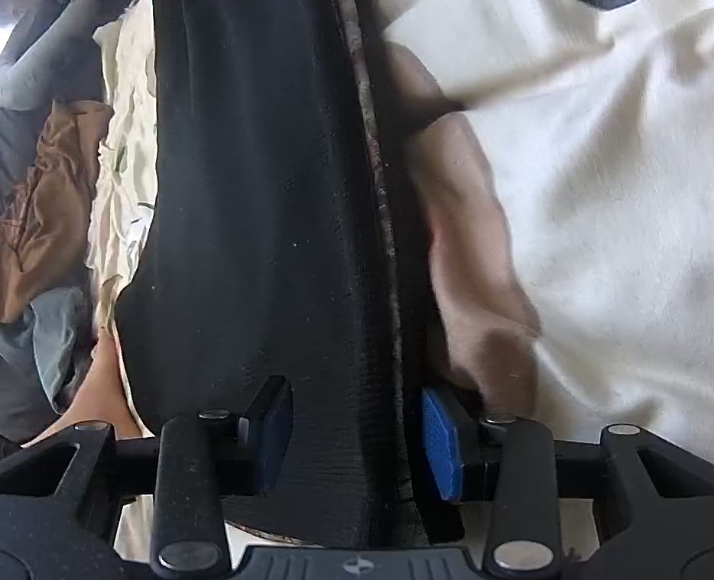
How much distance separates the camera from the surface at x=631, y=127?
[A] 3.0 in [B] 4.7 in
B
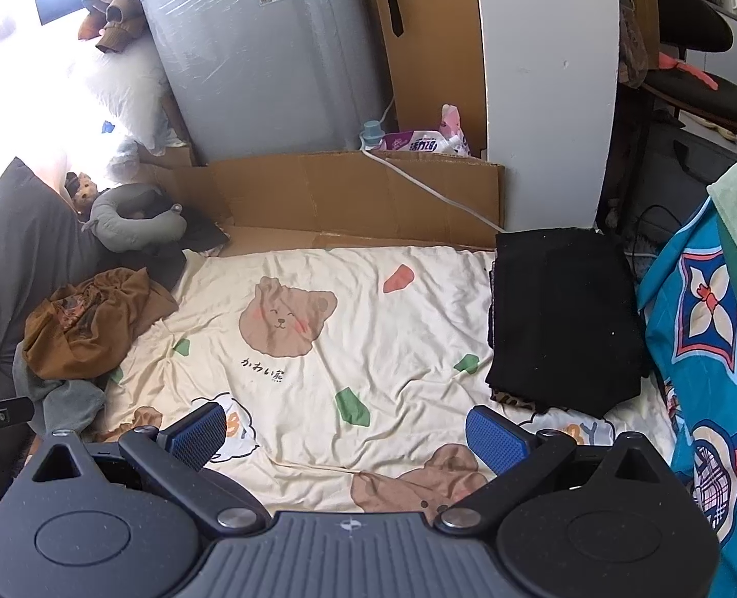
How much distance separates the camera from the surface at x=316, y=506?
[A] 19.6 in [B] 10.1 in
A
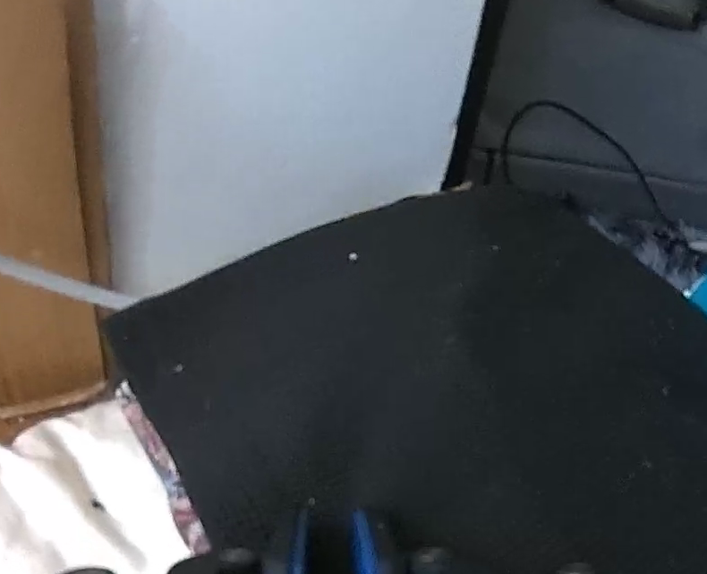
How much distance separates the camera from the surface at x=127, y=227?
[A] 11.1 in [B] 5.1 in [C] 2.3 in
A
